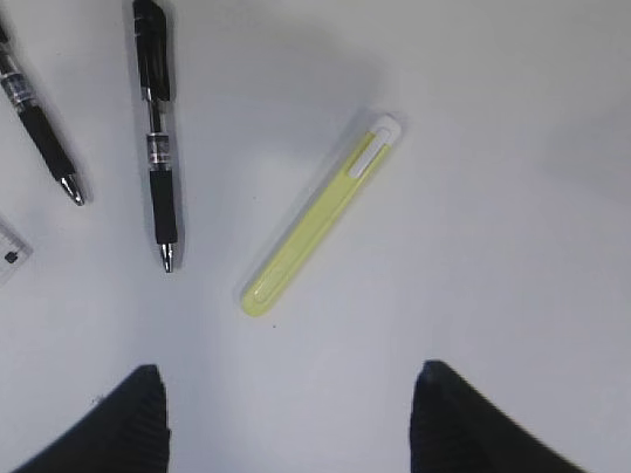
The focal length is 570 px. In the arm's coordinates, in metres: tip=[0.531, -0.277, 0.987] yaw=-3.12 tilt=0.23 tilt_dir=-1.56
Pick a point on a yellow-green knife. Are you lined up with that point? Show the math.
Yellow-green knife: at (321, 217)
Where the gripper would land: (280, 234)
Gap right in the image ≈ 0.022 m
Gap up in the image ≈ 0.011 m
Image right, in the arm's axes = (cos(yaw), sin(yaw)) = (cos(-3.12), sin(-3.12)) = (-1.000, -0.022)
Image up, in the arm's axes = (-sin(yaw), cos(yaw)) = (0.022, -1.000)
Move = gap right * image right + gap up * image up = 0.022 * (-1.000, -0.022) + 0.011 * (0.022, -1.000) = (-0.022, -0.011) m
Goal = tip + move = (0.531, -0.277) + (-0.022, -0.011) = (0.509, -0.288) m
Length of the move = sqrt((-0.022)^2 + (-0.011)^2) = 0.025 m
Lined up (within 0.02 m)? 0.025 >= 0.02, so no
